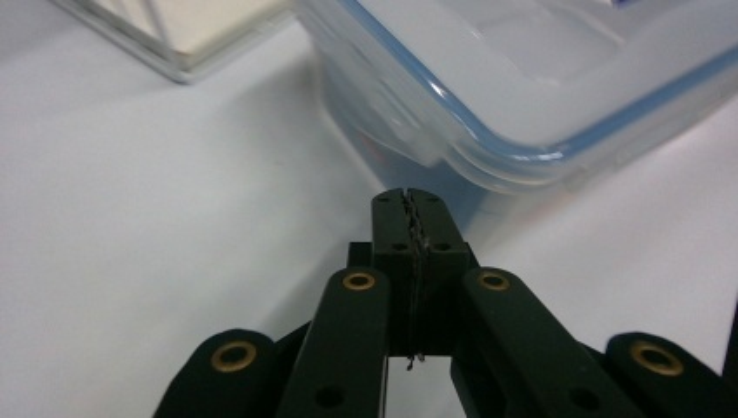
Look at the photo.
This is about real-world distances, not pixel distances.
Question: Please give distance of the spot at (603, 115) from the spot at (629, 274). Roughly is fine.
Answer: Just about 8 cm.

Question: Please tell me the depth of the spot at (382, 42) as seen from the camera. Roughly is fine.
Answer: About 10 cm from the camera.

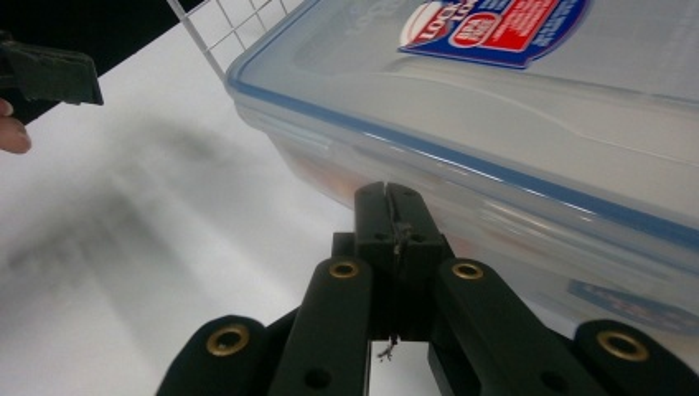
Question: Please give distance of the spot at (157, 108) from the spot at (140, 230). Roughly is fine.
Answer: Just about 14 cm.

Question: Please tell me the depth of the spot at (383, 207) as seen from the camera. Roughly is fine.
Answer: About 9 cm from the camera.

